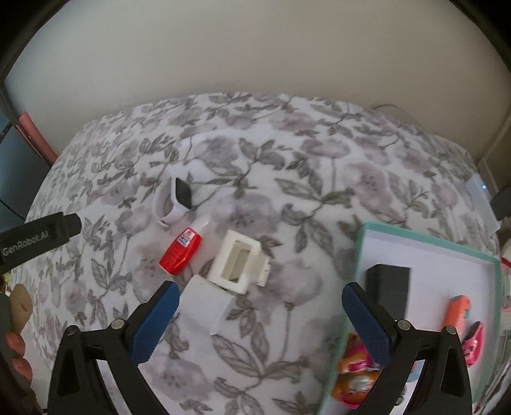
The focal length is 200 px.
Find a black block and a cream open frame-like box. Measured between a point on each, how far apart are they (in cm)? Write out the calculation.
Black block: pixel (388, 289), depth: about 14.1 cm
Cream open frame-like box: pixel (239, 262), depth: about 17.6 cm
Difference across the image: about 13.5 cm
Depth difference = 17.6 - 14.1 = 3.5 cm
Straight-line distance = sqrt(difference across the image^2 + depth difference^2) = sqrt(13.5^2 + 3.5^2) = 13.9 cm
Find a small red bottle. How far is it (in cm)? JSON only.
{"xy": [181, 252], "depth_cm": 18.9}
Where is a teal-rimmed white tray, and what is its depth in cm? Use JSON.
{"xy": [361, 254], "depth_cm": 15.8}
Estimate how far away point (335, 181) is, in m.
0.228
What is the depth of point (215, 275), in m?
0.165
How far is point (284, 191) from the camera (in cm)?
22.8
